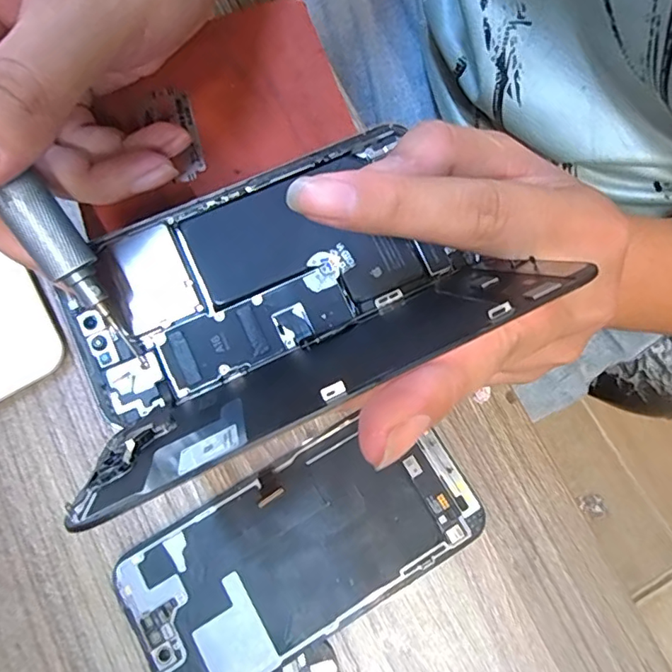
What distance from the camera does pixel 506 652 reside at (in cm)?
20.7

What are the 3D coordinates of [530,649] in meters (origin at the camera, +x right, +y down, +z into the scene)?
(0.078, 0.125, 0.207)

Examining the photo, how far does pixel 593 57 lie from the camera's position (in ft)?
0.916

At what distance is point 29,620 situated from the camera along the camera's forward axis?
0.690 ft

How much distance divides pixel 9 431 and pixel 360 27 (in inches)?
14.93

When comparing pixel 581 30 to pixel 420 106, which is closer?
pixel 581 30

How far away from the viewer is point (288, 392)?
0.155 m

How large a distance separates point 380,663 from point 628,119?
11.89 inches

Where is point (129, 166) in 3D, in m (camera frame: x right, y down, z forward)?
(-0.072, -0.059, 0.182)

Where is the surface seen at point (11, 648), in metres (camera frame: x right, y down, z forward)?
(-0.130, 0.125, 0.208)

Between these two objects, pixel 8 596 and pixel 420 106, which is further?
pixel 420 106

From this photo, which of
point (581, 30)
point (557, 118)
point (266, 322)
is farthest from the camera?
point (557, 118)

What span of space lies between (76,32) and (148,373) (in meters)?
0.104

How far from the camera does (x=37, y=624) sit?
210mm

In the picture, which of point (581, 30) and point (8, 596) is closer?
point (8, 596)

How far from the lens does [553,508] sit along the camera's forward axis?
8.63 inches

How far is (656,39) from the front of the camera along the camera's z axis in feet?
0.785

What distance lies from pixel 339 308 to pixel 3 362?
0.494 feet

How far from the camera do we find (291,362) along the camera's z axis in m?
0.174

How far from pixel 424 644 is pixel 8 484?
18.6cm

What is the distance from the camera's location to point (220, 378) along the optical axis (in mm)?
181

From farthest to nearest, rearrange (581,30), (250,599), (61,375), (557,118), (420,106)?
(420,106)
(557,118)
(581,30)
(61,375)
(250,599)

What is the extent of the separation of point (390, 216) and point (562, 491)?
148mm
